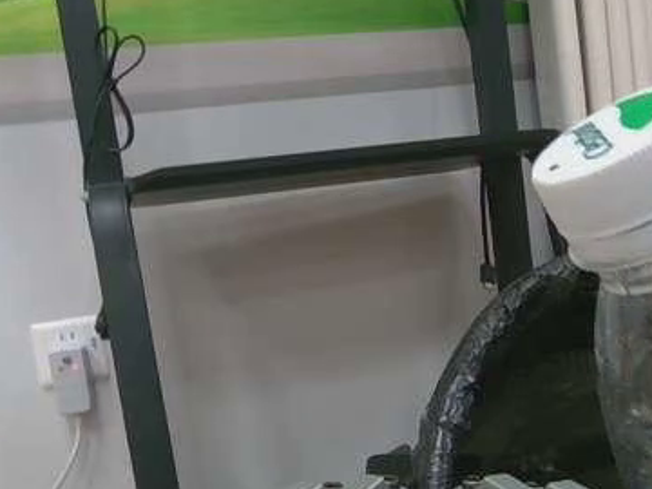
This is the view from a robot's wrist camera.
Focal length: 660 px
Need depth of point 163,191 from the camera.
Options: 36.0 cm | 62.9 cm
62.9 cm
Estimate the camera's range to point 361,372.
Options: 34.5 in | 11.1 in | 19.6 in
34.5 in
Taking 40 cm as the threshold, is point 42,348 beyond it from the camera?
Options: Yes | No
Yes
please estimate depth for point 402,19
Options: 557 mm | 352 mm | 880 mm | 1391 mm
880 mm
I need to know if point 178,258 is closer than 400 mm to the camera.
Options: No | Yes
No
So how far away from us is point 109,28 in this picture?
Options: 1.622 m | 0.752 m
0.752 m
